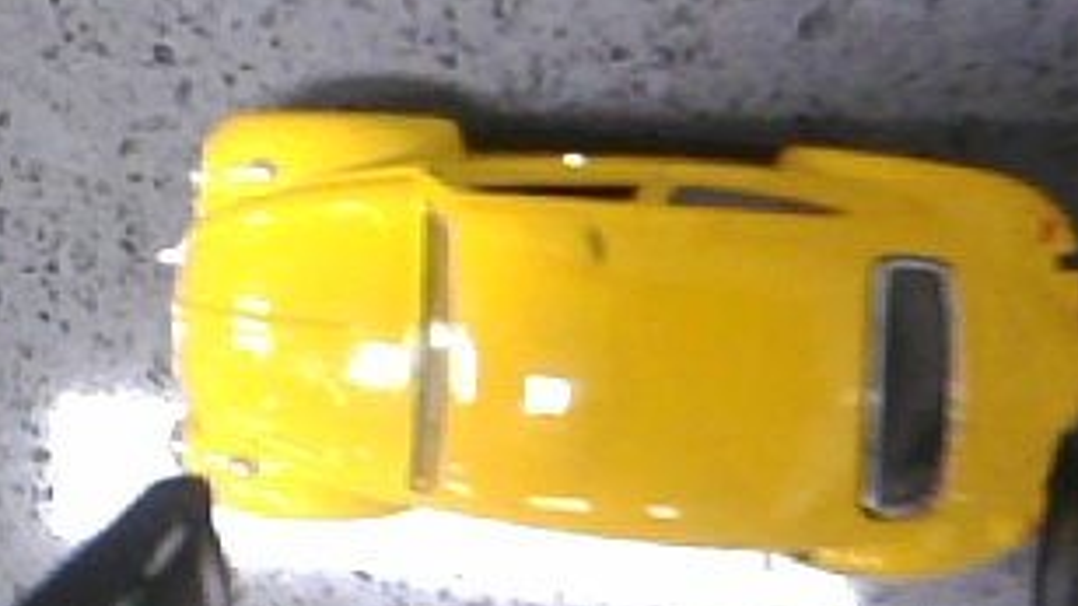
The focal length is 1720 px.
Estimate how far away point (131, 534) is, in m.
0.10
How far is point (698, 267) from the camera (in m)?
0.17
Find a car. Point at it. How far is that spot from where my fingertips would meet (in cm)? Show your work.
Where the fingertips would meet: pixel (664, 587), depth ≈ 11.7 cm
Car: pixel (820, 355), depth ≈ 17.2 cm
Forward = object depth - fingertip depth = 17.2 - 11.7 = 5.5 cm
Right of the fingertips ≈ 1.7 cm
Down from the fingertips ≈ -0.8 cm
Distance = √(forward² + right² + down²) = √(5.5² + 1.7² + (-0.8)²) = 5.8 cm
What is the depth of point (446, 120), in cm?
20.5
